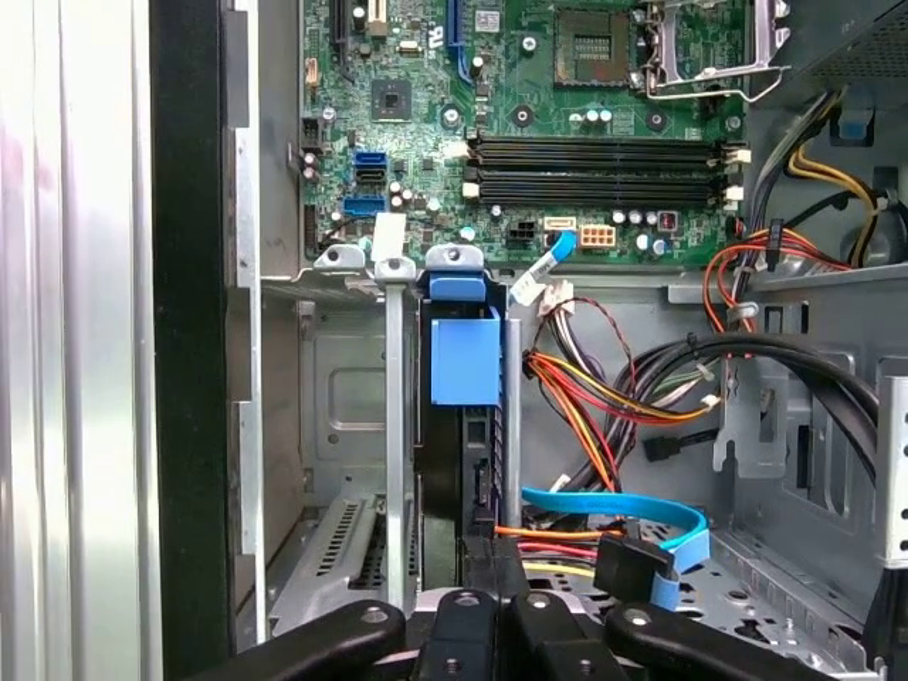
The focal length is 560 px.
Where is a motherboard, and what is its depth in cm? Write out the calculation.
Position in the image: (500, 121)
Edges: (301, 133), (744, 133)
Apparent size = 744 - 301 = 443 px
Physical size ~ 24.4 cm
Distance = focal length * physical size / apparent size = 560 * 24.4 / 443 = 30.8 cm
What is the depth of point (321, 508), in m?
0.324
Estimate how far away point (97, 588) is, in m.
0.328
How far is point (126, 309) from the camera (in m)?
0.321
